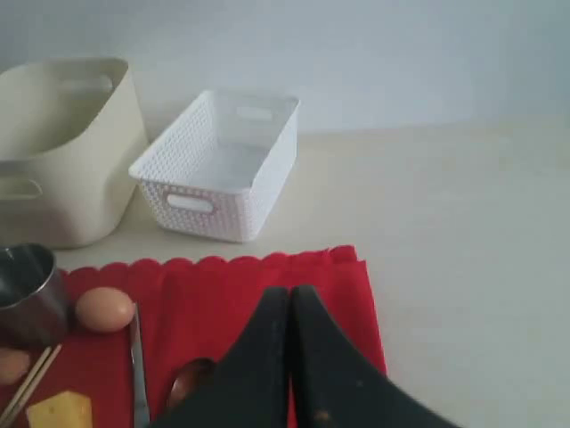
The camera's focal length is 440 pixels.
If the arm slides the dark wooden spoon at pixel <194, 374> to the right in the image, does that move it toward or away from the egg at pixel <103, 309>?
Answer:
Away from
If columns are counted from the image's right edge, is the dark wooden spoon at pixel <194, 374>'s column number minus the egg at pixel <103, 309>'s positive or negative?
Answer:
Negative
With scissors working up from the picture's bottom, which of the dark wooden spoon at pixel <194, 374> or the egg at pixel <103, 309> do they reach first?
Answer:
The dark wooden spoon
